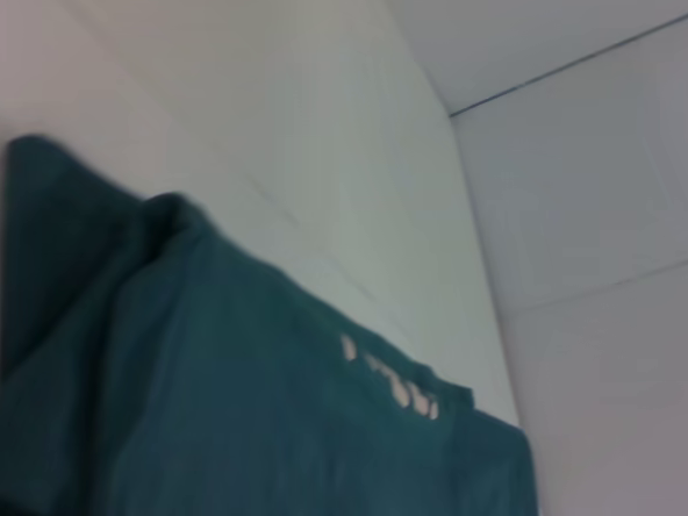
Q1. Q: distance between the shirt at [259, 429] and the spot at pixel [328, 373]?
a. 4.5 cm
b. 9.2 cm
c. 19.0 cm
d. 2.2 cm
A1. b. 9.2 cm

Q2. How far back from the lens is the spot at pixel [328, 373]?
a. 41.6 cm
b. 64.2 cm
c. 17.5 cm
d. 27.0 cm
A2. a. 41.6 cm

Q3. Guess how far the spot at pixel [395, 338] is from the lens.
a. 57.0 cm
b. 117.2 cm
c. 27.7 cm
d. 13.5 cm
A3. a. 57.0 cm

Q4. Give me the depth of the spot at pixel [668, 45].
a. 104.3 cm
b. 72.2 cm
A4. a. 104.3 cm

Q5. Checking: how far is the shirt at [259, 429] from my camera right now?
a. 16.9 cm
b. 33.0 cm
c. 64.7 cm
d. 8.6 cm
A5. b. 33.0 cm

